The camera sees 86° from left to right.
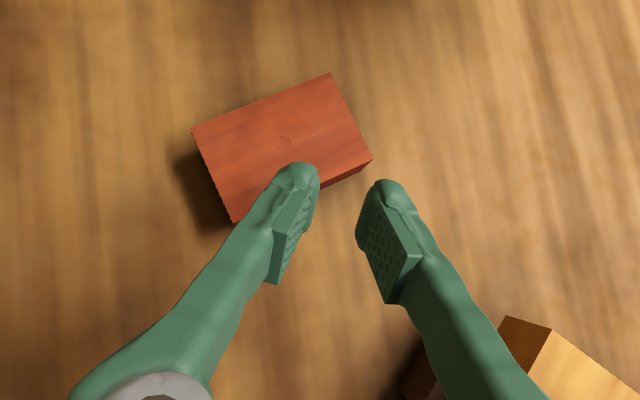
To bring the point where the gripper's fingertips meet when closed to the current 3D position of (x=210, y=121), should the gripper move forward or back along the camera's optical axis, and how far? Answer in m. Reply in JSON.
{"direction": "forward", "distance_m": 0.061}

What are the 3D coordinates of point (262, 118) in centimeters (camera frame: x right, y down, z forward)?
(-3.4, -4.8, 20.0)

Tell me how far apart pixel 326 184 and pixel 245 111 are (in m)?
0.066

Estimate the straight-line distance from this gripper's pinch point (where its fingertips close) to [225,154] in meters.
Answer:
0.090

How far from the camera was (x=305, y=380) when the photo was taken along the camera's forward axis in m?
0.217

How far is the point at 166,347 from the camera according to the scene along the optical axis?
62 millimetres

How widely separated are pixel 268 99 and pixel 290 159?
38 millimetres

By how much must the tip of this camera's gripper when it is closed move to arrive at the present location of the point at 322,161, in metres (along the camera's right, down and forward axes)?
(-0.006, -0.024, 0.066)

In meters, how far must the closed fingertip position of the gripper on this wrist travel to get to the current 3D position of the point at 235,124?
0.095

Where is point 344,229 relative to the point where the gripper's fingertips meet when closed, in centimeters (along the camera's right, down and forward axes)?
(1.0, 1.9, 9.7)

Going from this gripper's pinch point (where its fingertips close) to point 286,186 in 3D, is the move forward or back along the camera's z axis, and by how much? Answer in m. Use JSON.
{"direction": "back", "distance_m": 0.019}

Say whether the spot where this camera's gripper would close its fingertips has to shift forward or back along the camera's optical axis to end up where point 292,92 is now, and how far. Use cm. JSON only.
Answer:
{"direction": "forward", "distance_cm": 6.9}

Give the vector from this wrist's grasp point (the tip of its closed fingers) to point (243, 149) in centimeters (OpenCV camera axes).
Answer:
(-5.1, -3.0, 6.1)

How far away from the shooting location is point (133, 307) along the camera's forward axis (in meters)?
0.211

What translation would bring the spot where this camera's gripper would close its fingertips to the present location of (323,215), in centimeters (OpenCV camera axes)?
(-0.5, 0.9, 9.7)

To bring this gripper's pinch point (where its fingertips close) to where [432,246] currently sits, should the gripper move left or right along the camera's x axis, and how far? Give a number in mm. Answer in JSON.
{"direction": "right", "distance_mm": 29}

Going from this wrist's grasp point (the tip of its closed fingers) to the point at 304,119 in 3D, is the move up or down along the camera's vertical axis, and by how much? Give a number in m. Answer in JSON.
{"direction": "up", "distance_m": 0.049}

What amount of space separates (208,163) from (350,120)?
0.087 metres

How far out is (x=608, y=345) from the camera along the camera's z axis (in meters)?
0.243

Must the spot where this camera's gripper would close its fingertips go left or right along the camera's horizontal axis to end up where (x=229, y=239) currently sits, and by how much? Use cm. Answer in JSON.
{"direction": "left", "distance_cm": 3.1}
